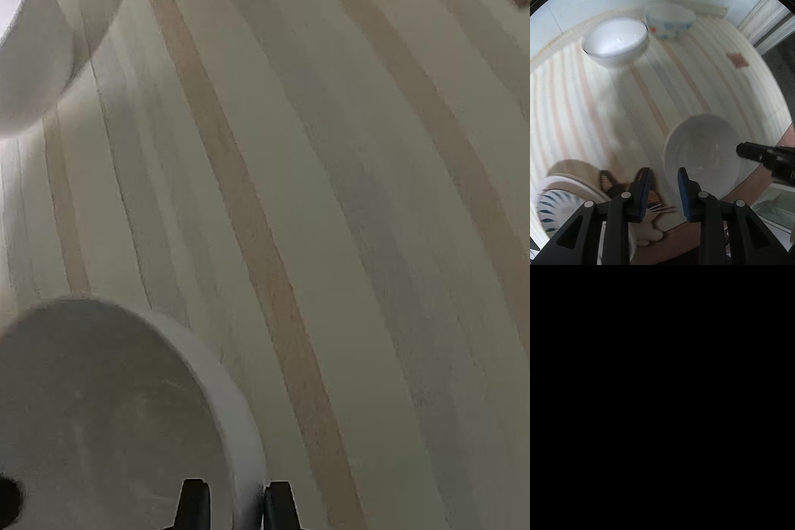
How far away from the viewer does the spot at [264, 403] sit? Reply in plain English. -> 160mm.
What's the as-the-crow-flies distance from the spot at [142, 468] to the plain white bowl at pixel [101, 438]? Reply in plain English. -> Roughly 19mm.
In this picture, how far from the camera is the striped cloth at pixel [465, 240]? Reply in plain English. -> Its depth is about 150mm.
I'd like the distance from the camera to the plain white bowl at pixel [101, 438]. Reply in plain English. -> The camera is 148mm from the plain white bowl at pixel [101, 438].
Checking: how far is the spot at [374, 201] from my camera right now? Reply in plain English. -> 164mm.
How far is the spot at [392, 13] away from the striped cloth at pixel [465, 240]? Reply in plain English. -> The distance is about 107mm.
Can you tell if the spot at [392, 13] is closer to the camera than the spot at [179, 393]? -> no
